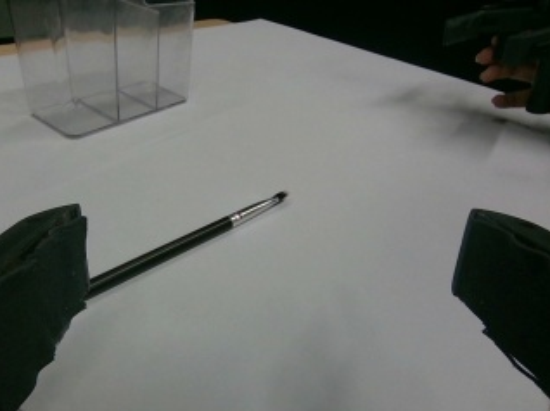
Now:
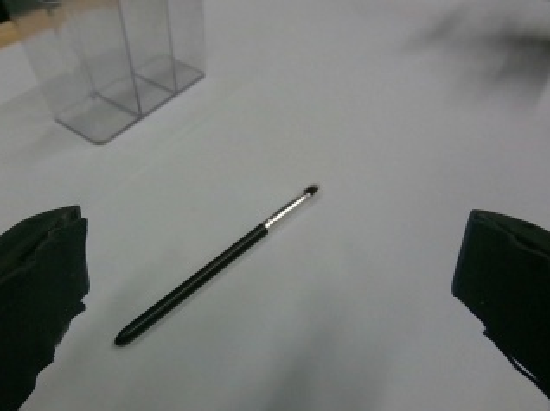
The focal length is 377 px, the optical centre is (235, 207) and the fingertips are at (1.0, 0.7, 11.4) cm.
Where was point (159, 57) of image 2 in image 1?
[145, 83]
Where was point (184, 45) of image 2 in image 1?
[169, 78]
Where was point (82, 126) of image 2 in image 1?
[57, 122]
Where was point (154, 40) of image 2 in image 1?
[143, 71]
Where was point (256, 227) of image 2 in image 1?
[220, 219]
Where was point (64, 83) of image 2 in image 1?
[49, 89]
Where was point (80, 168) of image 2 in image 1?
[48, 156]
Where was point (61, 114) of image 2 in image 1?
[38, 111]
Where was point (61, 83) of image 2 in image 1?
[46, 89]
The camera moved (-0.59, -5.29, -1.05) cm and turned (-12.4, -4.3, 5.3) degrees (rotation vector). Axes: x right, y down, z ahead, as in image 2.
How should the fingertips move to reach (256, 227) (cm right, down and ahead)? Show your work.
Match in image 1: (220, 219)
Lens distortion: small
With the camera's turn undone = (220, 219) rotated by (12.4, 4.3, -5.3) degrees = (246, 137)
Disparity in y = 137 - 227 = -90 px
Pixels from centre = 137 - 207 = -70 px
Depth = (focal length * move down - pixels from centre * move ahead) / disparity = (377 * (-5.29) - (-70) * (-1.05)) / (-90) = (-1994.33 - 73.5) / (-90) = -2067.83 / (-90) = 23.0 cm
Right of the camera = (x - centre x) * depth / focal length = (256 - 235) * 23.0 / 377 = 1.3 cm
Down from the camera = (y - centre y) * depth / focal length = (227 - 207) * 23.0 / 377 = 1.2 cm
Offset = (right, down, depth) - fingertips = (1.3, 1.2, 23.0) - (1.0, 0.7, 11.4) = (0.3, 0.5, 11.6) cm
If I closed now, would that point be between the fingertips? no
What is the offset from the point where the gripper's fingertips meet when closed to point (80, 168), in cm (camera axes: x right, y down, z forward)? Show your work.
Match in image 1: (48, 156)
Lens distortion: small
With the camera's turn undone = (48, 156) rotated by (12.4, 4.3, -5.3) degrees = (66, 89)
Disparity in y = 89 - 168 = -79 px
Pixels from centre = 89 - 207 = -118 px
Depth = (focal length * move down - pixels from centre * move ahead) / disparity = (377 * (-5.29) - (-118) * (-1.05)) / (-79) = (-1994.33 - 123.9) / (-79) = -2118.23 / (-79) = 26.8 cm
Right of the camera = (x - centre x) * depth / focal length = (80 - 235) * 26.8 / 377 = -11.0 cm
Down from the camera = (y - centre y) * depth / focal length = (168 - 207) * 26.8 / 377 = -2.8 cm
Offset = (right, down, depth) - fingertips = (-11.0, -2.8, 26.8) - (1.0, 0.7, 11.4) = (-12.0, -3.5, 15.4) cm
If I closed now, would that point be between the fingertips? no
